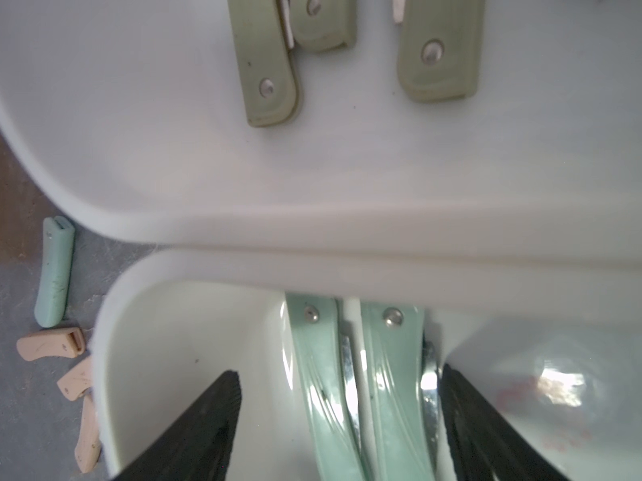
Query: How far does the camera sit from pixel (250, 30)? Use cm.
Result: Maybe 9.6 cm.
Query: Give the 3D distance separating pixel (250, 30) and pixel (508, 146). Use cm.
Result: Straight line: 9.2 cm.
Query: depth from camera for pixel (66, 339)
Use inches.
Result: It's 8.4 in away.
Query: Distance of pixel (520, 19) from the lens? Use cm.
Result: 6.6 cm from the camera.
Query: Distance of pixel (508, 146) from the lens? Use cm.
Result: Around 7.2 cm.
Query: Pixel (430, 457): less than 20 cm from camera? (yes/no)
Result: yes
